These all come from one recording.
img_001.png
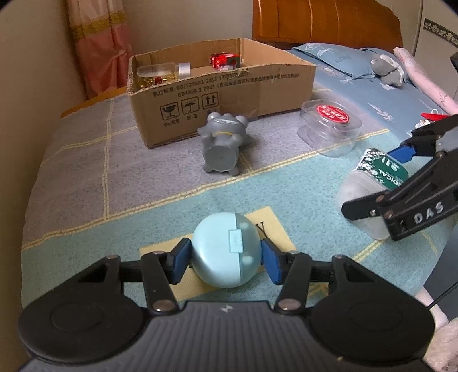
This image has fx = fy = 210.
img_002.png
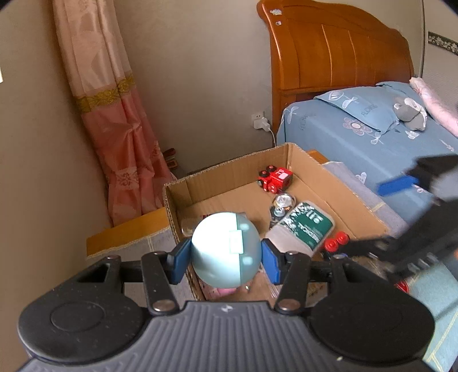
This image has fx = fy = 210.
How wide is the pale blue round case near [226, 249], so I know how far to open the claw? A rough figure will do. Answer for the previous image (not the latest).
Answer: 5 centimeters
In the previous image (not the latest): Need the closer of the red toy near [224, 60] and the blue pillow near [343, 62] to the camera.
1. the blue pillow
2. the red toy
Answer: 2
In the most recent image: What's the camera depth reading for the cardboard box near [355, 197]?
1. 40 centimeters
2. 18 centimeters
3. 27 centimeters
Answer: 3
